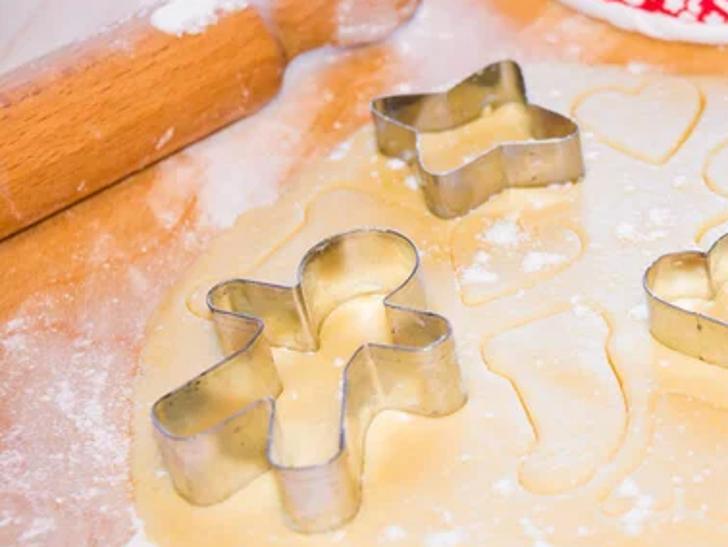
- Can you tell how far the sugar cookie dough at x=640, y=420 is from the camera?
- Looks like 644mm.
- teleop here, will the metal cookie cutter at x=249, y=380 fit between the pads at 170mm open? (Y/N)
- Y
- Camera-to-metal cookie cutter at x=249, y=380 range?
- 651mm or so.
- dist the metal cookie cutter at x=249, y=380 to the sugar cookie dough at x=640, y=420?
- About 122mm apart.
